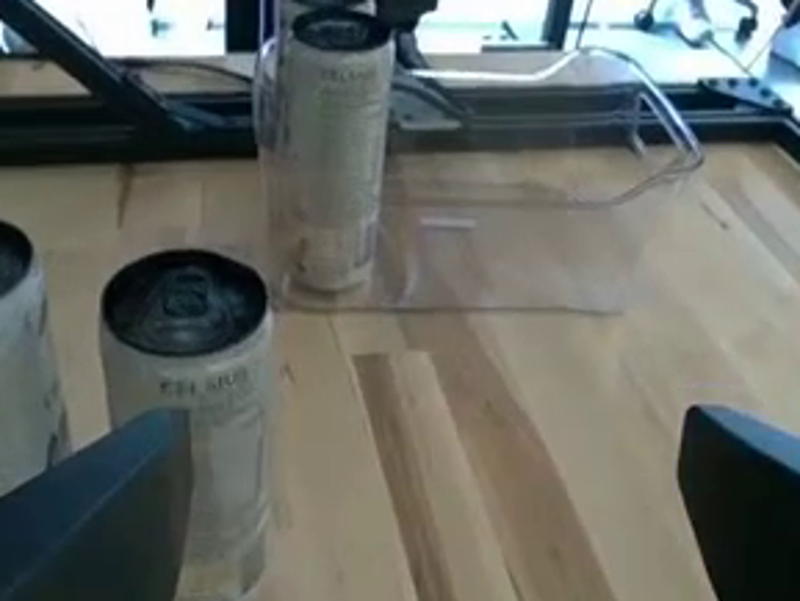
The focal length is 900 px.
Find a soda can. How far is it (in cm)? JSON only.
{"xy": [336, 54], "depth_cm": 45.2}
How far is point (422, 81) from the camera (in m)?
0.697
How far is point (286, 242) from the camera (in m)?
0.530
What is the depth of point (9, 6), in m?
0.581
